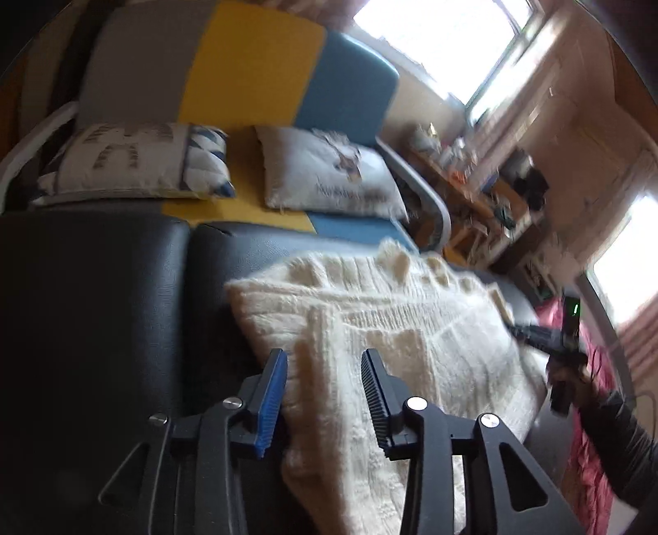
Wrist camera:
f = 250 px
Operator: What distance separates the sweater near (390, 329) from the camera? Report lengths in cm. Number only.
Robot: 20.2
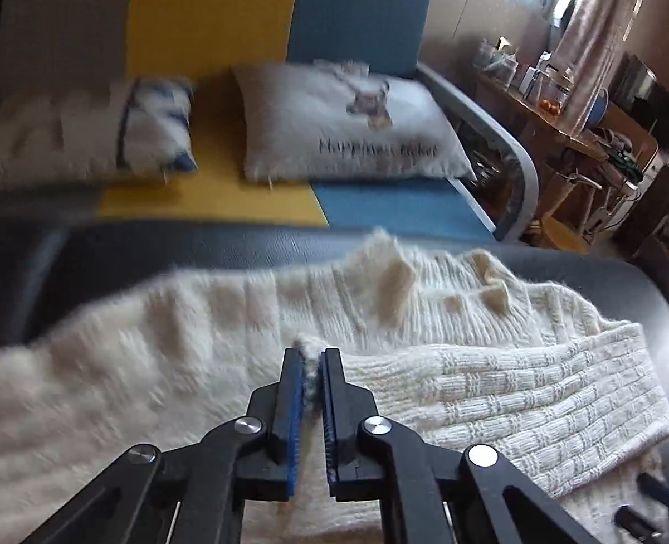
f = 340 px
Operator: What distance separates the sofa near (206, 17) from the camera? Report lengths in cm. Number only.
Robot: 56.2
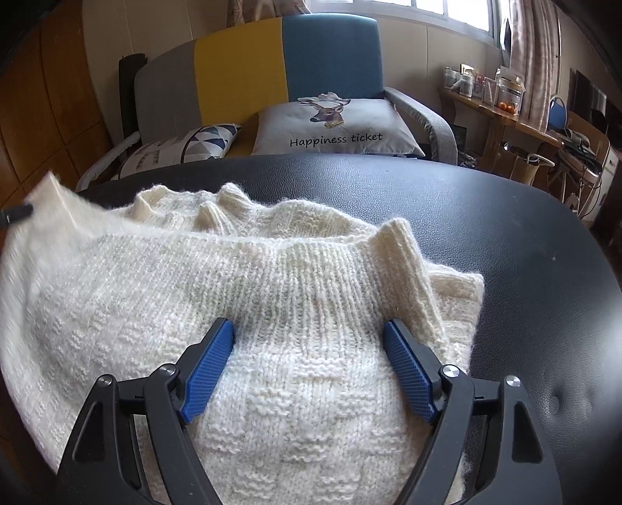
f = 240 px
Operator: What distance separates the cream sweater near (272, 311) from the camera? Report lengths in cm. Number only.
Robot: 11.4
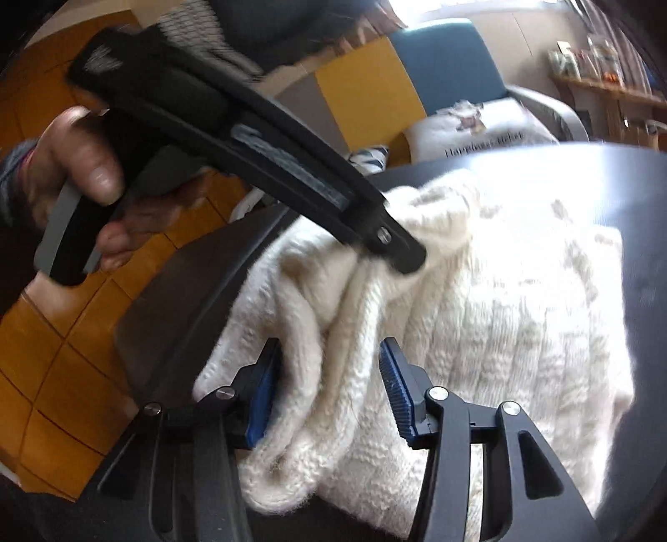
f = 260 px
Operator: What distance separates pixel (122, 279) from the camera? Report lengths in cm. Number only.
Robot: 96.5
